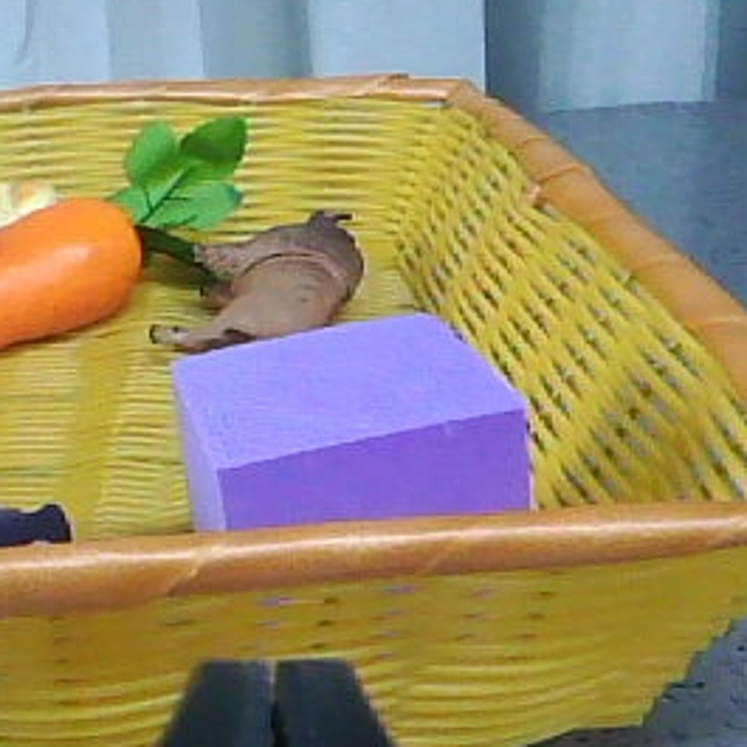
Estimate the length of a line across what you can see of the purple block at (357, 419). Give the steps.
Actual span ≈ 6.6 cm
Endpoints: (182, 431), (525, 409)
Span in the image = √((525 - 182)² + (431 - 409)²) = 344 px
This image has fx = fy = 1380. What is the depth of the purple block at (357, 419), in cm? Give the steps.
Distance = focal length · actual span / span in the image = 1380 · 6.6 / 344 = 26.5 cm
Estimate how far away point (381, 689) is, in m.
0.244
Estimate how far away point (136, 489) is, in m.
0.376
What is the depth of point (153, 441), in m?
0.401
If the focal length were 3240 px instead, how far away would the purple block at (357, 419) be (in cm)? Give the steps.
Distance = focal length · actual span / span in the image = 3240 · 6.6 / 344 = 62.2 cm
